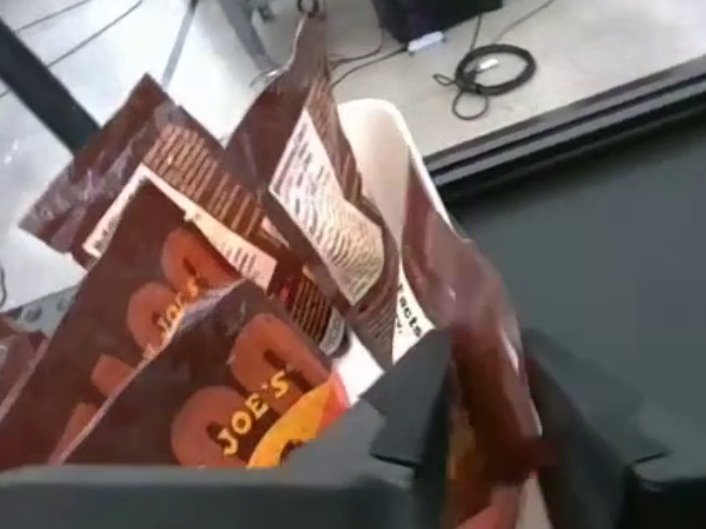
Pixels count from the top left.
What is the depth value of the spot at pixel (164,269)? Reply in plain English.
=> It's roughly 0.5 ft from the lens.
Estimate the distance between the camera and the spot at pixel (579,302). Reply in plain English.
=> Around 0.7 ft.
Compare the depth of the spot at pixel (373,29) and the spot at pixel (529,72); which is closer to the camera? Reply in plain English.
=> The spot at pixel (529,72), I think.
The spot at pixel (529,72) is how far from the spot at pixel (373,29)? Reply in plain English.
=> Close to 2.7 ft.
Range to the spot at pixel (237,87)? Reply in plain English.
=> Its depth is about 7.4 ft.
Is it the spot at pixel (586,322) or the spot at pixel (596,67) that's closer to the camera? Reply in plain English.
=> The nearer one is the spot at pixel (586,322).
